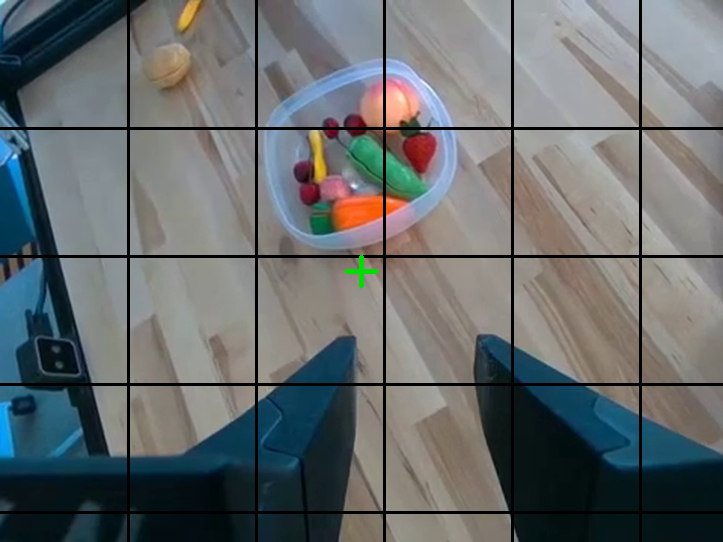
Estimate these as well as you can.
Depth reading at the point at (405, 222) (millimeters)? Its depth is about 444 mm.
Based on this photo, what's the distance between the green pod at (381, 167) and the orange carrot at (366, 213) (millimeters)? About 43 mm, straight-line.
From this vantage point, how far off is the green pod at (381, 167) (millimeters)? 445 mm from the camera.
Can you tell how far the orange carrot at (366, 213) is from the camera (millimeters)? Roughly 444 mm from the viewpoint.
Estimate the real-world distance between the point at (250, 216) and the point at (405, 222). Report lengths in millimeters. ~174 mm
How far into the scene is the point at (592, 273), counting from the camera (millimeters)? 402 mm or so.
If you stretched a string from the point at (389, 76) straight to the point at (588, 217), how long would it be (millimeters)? Estimated: 234 mm.
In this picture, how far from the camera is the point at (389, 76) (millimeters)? About 485 mm.
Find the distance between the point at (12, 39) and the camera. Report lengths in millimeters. Around 689 mm.
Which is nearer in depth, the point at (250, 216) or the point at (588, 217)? The point at (588, 217) is nearer the lens.
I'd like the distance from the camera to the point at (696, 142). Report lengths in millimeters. 410 mm.
